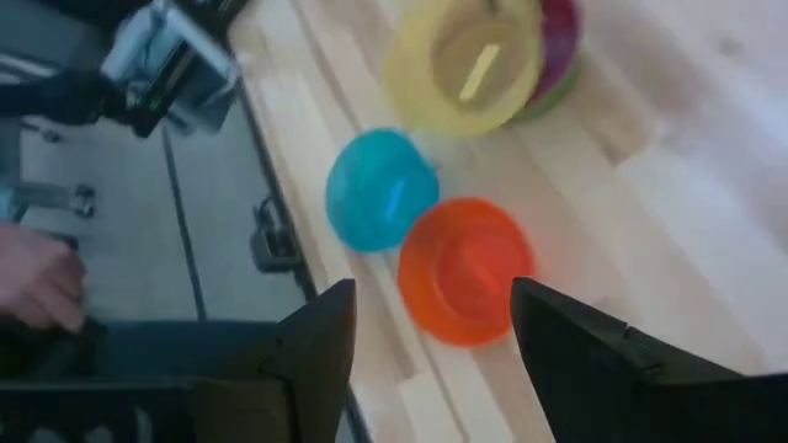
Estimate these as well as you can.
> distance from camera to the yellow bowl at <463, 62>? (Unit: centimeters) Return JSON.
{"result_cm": 31.8}
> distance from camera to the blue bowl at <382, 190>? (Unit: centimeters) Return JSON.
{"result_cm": 42.3}
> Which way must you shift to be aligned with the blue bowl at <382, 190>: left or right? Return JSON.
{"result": "left"}
